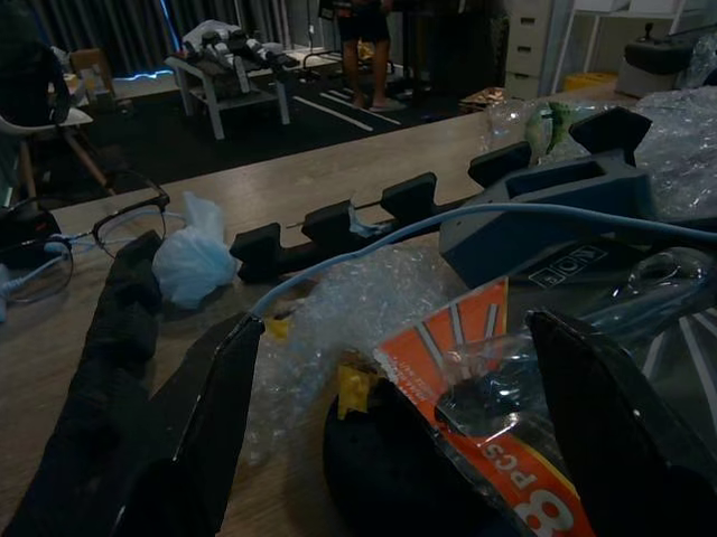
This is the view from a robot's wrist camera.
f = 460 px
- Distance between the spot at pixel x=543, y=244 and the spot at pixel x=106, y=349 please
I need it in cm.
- 22.5 cm
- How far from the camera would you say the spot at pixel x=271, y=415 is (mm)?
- 207 mm
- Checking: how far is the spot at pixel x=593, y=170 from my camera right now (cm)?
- 23.8 cm
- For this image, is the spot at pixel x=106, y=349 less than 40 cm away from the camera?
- yes
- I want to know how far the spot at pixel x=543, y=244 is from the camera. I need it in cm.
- 22.4 cm
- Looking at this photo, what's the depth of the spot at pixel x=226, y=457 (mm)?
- 82 mm
